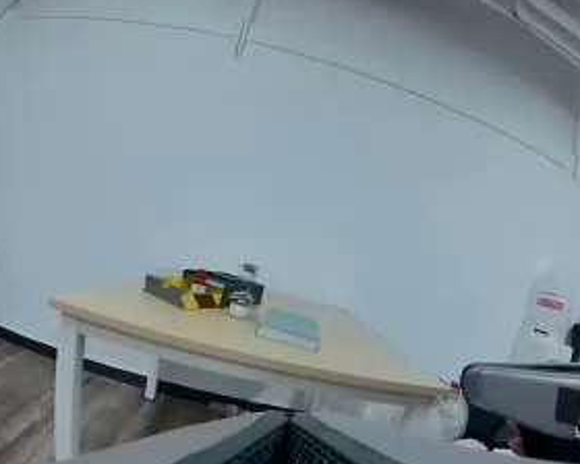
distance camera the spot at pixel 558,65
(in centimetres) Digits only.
198
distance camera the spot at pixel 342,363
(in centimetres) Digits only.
75
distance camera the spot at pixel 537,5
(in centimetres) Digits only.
137
